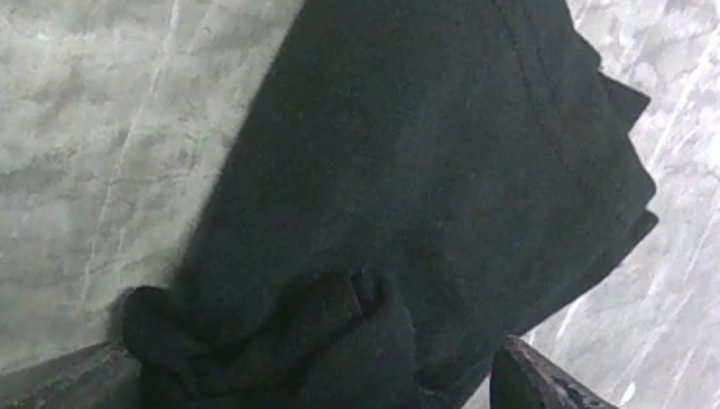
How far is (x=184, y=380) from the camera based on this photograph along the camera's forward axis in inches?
5.79

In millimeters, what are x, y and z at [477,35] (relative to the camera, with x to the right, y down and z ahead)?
(23, -32, 164)

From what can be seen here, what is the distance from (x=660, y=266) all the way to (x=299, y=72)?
0.207 metres

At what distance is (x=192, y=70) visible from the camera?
14.0 centimetres

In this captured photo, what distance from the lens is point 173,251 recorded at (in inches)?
5.84

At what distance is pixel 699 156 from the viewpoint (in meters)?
0.306

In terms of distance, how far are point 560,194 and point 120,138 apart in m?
0.105

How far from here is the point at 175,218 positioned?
0.146 meters

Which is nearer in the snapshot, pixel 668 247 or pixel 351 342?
pixel 351 342

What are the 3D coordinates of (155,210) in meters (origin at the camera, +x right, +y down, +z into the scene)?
(-0.035, 0.001, 0.143)

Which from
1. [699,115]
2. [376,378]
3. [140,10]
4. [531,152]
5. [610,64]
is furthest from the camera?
[699,115]

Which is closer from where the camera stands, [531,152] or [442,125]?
[442,125]

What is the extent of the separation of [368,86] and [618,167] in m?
0.074

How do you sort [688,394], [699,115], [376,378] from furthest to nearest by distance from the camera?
[688,394]
[699,115]
[376,378]

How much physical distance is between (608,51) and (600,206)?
58 mm

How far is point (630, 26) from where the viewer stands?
24.0 cm

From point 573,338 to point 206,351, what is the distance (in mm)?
163

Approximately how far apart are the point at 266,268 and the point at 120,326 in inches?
1.09

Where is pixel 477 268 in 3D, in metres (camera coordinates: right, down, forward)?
(0.026, 0.015, 0.188)

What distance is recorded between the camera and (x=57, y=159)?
127 mm

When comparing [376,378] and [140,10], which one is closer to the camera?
[140,10]

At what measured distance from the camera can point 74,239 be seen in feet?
0.436

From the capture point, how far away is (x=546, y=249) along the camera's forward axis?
7.87 inches
